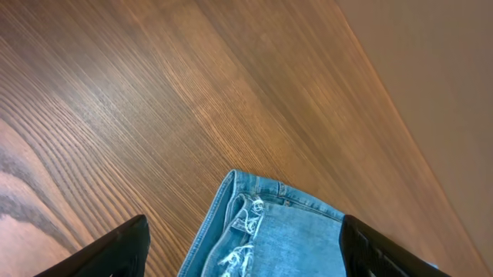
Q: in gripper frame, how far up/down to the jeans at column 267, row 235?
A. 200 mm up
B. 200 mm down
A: B.
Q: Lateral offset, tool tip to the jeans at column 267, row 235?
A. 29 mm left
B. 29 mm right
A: B.
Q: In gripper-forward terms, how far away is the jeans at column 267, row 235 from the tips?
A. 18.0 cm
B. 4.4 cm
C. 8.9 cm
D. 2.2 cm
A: A.
